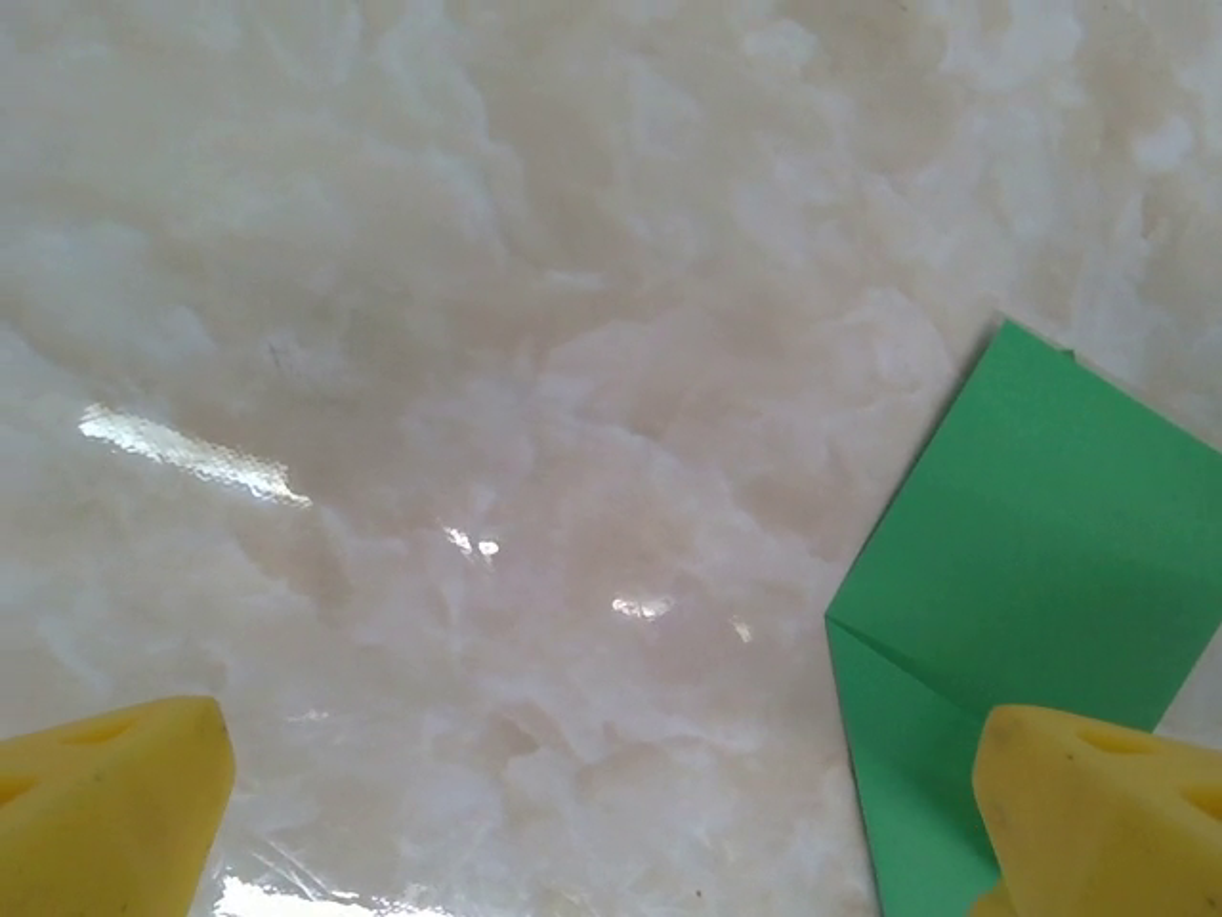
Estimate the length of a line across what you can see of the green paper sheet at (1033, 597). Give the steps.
Physical span ≈ 15.6 cm
Edge pixels: (871, 854), (1150, 413)
Span in pixels = √((1150 − 871)² + (854 − 413)²) = 522 px
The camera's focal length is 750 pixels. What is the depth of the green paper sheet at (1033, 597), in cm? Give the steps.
Distance = focal length × physical span / span in pixels = 750 × 15.6 / 522 = 22.4 cm
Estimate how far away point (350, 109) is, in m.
0.162
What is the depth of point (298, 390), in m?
0.160
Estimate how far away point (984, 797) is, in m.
0.094
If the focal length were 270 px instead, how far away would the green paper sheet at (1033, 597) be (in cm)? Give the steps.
Distance = focal length × physical span / span in pixels = 270 × 15.6 / 522 = 8.1 cm
